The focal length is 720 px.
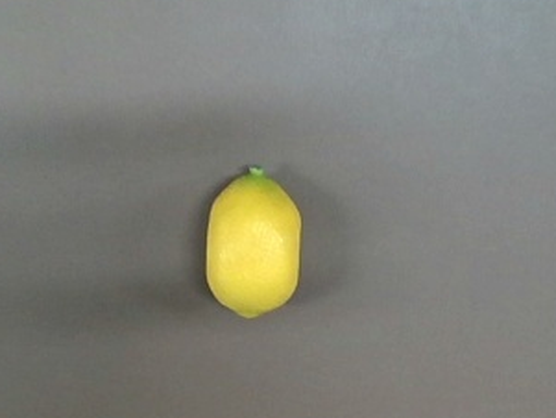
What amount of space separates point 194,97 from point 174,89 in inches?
0.52

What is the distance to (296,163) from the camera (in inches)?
18.49

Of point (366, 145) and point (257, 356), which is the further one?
point (257, 356)

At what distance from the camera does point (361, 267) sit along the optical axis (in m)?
0.48

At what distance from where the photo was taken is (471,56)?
17.83 inches

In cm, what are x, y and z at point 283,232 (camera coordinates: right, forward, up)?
(0.4, 42.5, -1.4)

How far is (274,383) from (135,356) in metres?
0.10

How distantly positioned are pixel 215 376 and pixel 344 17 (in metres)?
0.25

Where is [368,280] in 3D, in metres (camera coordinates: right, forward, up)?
(0.062, 0.483, -0.049)

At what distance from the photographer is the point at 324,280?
0.48 m

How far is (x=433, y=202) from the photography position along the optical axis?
1.547 ft

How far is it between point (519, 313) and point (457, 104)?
0.15 meters

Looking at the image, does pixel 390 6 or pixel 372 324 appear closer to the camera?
pixel 390 6

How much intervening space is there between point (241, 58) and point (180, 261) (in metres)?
0.14

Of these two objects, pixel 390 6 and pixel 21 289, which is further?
pixel 21 289

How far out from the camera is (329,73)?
0.46 metres

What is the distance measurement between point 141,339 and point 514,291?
260mm

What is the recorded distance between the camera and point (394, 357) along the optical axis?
49.3cm

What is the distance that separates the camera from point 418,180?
469mm

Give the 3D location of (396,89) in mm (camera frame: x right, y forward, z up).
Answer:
(75, 458, 74)

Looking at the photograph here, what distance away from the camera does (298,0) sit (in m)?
0.45
